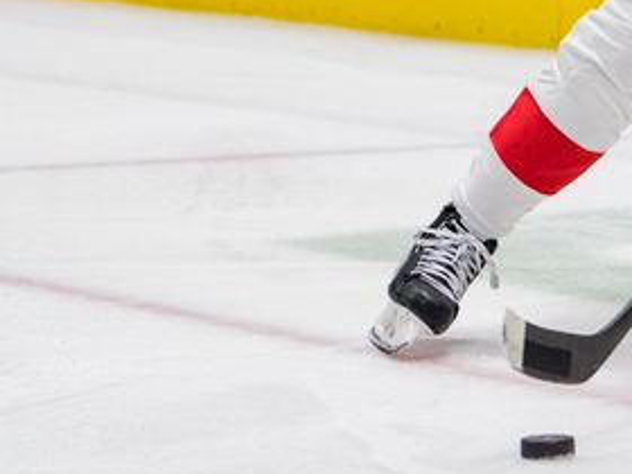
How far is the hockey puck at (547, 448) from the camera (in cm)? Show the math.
Endpoints: (518, 447), (576, 446)
Physical size ≈ 5.5 cm
Apparent size = √((576 − 518)² + (447 − 446)²) = 58 px
Focal length ≈ 5690 px
Depth = focal length × physical size ÷ apparent size = 5690 × 5.5 ÷ 58 = 539.6 cm
